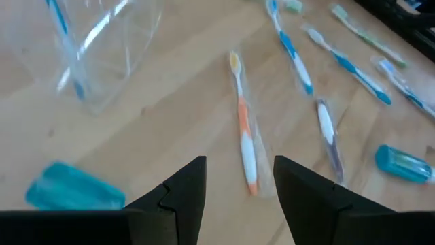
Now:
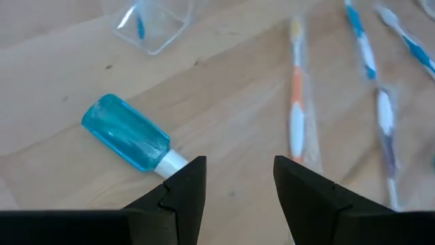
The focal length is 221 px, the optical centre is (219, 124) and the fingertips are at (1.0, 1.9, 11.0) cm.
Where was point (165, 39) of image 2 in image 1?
[108, 92]
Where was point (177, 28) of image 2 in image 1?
[120, 80]
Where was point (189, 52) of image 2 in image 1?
[134, 101]
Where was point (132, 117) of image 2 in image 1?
[81, 182]
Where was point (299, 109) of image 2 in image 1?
[248, 138]
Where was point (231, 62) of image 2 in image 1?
[177, 103]
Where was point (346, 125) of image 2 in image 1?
[295, 142]
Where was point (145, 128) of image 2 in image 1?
[96, 191]
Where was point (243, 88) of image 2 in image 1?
[192, 127]
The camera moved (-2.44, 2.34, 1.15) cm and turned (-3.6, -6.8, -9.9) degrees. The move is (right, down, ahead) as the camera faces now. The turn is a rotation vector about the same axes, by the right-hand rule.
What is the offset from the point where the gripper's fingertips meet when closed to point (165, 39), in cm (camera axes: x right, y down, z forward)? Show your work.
In image 1: (108, 92)
Lens distortion: small
Without the rotation = (108, 92) rotated by (3.6, 6.8, 9.9) degrees = (146, 64)
Disparity in y = 64 - 39 = 25 px
Pixels from centre = 64 - 124 = -60 px
Depth = (focal length * move down - pixels from centre * move ahead) / disparity = (221 * 2.34 - (-60) * 1.15) / 25 = (517.14 - (-69)) / 25 = 586.14 / 25 = 23.4 cm
Right of the camera = (x - centre x) * depth / focal length = (165 - 219) * 23.4 / 221 = -5.7 cm
Down from the camera = (y - centre y) * depth / focal length = (39 - 124) * 23.4 / 221 = -9.0 cm
From the fingertips = (right, down, depth) - fingertips = (-5.7, -9.0, 23.4) - (1.0, 1.9, 11.0) = (-6.7, -10.9, 12.4) cm
Is that point where the fingertips would close? no
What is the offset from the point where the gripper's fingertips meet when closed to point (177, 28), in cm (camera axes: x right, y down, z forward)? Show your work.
In image 1: (120, 80)
Lens distortion: small
Without the rotation = (120, 80) rotated by (3.6, 6.8, 9.9) degrees = (158, 54)
Disparity in y = 54 - 28 = 26 px
Pixels from centre = 54 - 124 = -70 px
Depth = (focal length * move down - pixels from centre * move ahead) / disparity = (221 * 2.34 - (-70) * 1.15) / 26 = (517.14 - (-80.5)) / 26 = 597.64 / 26 = 23.0 cm
Right of the camera = (x - centre x) * depth / focal length = (177 - 219) * 23.0 / 221 = -4.4 cm
Down from the camera = (y - centre y) * depth / focal length = (28 - 124) * 23.0 / 221 = -10.0 cm
From the fingertips = (right, down, depth) - fingertips = (-4.4, -10.0, 23.0) - (1.0, 1.9, 11.0) = (-5.4, -11.9, 12.0) cm
Is that point where the fingertips would close? no
